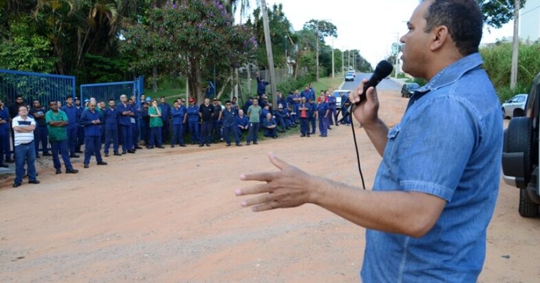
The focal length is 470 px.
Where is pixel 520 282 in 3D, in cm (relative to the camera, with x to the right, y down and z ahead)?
(235, 132, 438)

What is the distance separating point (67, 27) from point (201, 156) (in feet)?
47.6

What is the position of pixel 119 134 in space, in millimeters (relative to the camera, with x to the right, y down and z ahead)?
(-4965, -238, 15398)

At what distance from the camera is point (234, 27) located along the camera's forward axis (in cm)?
1859

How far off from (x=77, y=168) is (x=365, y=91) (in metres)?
11.4

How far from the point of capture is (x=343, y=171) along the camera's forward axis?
10.1 m

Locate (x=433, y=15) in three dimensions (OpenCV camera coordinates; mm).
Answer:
(564, -434, 1608)

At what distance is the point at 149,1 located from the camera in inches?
923

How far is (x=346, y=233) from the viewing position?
5.78 meters

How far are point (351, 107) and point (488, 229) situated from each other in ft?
15.1

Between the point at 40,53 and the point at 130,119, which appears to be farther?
the point at 40,53

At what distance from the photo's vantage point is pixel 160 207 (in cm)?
730

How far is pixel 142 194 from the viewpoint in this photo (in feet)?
27.4

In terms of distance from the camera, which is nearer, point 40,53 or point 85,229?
point 85,229

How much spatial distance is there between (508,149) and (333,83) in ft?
173

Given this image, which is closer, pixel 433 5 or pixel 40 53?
pixel 433 5

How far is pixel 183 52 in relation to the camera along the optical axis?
1862cm

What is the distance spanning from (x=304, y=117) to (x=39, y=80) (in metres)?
9.65

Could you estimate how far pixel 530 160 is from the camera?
18.5 feet

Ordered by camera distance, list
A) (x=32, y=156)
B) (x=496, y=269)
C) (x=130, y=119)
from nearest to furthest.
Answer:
1. (x=496, y=269)
2. (x=32, y=156)
3. (x=130, y=119)

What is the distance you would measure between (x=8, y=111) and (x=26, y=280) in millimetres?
9144

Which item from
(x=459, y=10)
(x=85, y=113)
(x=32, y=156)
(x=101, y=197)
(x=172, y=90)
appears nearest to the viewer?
(x=459, y=10)

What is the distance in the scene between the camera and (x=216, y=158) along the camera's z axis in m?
12.8
